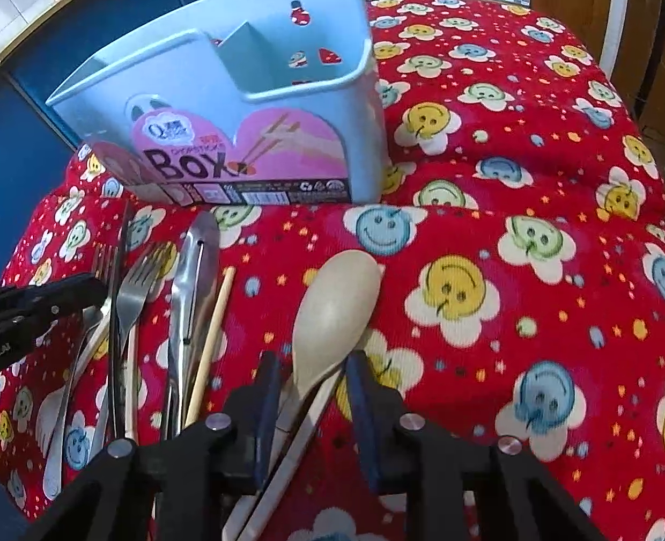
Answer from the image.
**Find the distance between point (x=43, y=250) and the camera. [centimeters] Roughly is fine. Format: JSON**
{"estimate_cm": 22}

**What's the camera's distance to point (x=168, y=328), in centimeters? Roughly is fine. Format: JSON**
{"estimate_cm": 15}

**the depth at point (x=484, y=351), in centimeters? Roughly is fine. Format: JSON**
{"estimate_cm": 12}

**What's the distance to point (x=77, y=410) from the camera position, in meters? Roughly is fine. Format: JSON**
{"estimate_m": 0.14}

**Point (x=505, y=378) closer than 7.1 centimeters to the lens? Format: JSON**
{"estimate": false}

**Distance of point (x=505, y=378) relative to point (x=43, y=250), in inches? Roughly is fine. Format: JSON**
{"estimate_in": 14}

